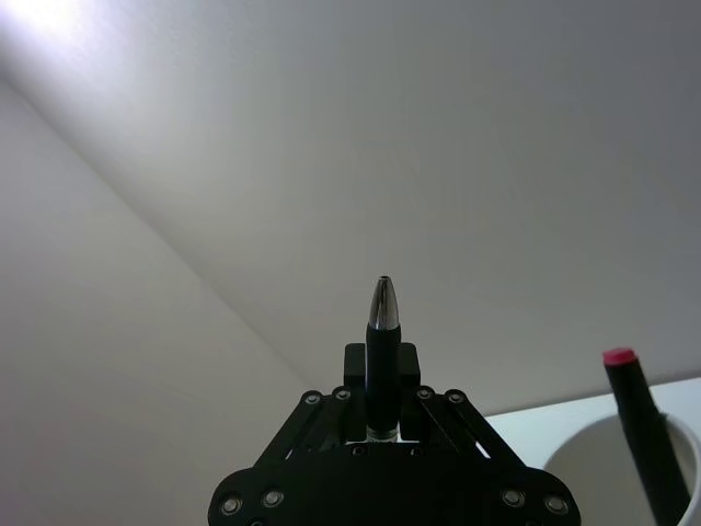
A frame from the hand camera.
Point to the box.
not in the image
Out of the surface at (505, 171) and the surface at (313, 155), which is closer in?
the surface at (505, 171)
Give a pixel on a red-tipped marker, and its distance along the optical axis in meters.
(635, 421), 0.187 meters
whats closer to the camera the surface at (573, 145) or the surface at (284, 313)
the surface at (573, 145)
